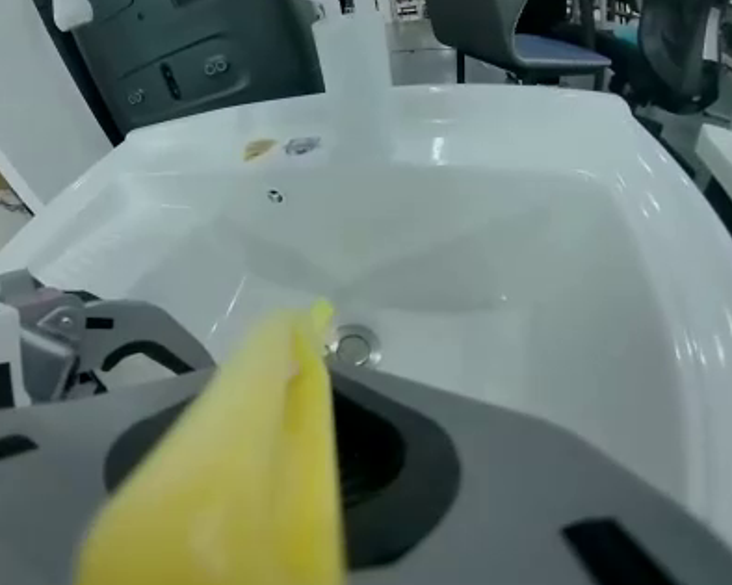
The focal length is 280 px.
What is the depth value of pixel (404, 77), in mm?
~1914 mm

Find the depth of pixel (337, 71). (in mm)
~167 mm

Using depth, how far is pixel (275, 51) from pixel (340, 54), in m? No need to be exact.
~0.40 m

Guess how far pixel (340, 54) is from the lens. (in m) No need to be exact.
~0.16 m

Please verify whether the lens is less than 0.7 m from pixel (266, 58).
yep

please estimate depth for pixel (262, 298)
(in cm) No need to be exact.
~34 cm

